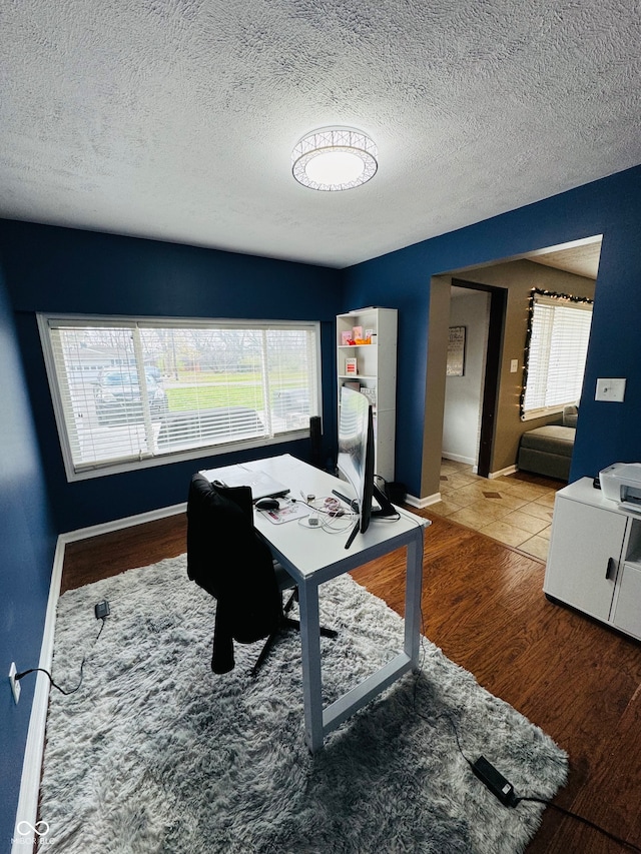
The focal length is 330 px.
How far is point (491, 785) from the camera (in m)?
1.172
